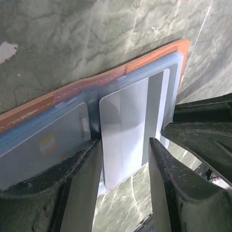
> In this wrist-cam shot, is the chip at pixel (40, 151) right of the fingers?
No.
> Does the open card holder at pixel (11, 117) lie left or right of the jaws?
Left.
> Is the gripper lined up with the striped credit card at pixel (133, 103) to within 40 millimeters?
Yes.
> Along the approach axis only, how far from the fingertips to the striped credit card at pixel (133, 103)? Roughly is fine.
About 2 centimeters.
